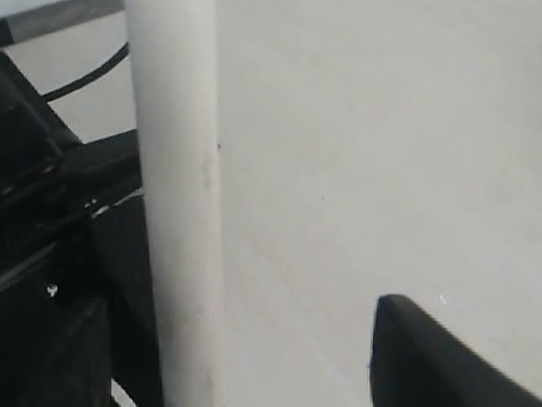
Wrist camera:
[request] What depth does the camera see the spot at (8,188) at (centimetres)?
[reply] Approximately 13.7 cm.
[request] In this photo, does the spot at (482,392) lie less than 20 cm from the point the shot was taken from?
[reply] Yes.
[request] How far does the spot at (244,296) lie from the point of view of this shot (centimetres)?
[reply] Approximately 41.6 cm.
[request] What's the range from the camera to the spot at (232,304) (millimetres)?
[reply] Approximately 417 mm.
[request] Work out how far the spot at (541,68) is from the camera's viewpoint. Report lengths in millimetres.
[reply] Approximately 403 mm.
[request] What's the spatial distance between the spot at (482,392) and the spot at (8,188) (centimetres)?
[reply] Approximately 10.5 cm.
